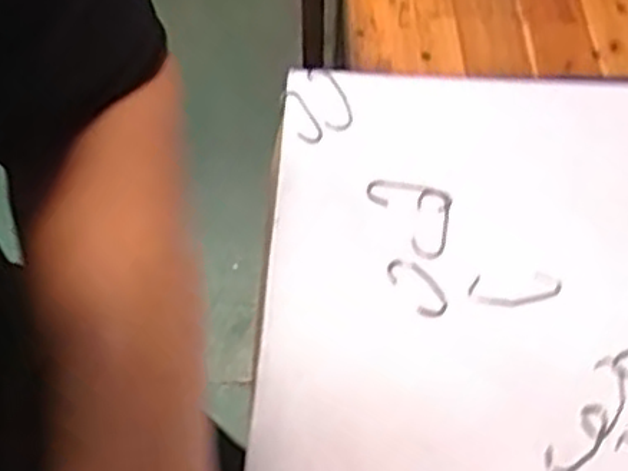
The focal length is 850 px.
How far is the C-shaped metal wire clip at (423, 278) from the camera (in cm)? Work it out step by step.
Edge pixels: (392, 260), (442, 315)
Physical size ~ 3.5 cm
Apparent size = sqrt((442 - 392)**2 + (315 - 260)**2) = 74 px
Distance from the camera = focal length * physical size / apparent size = 850 * 3.5 / 74 = 40.2 cm
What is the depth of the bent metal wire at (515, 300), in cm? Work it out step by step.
Edge pixels: (466, 291), (562, 288)
Physical size ~ 4.4 cm
Apparent size = sqrt((562 - 466)**2 + (291 - 288)**2) = 96 px
Distance from the camera = focal length * physical size / apparent size = 850 * 4.4 / 96 = 39.0 cm
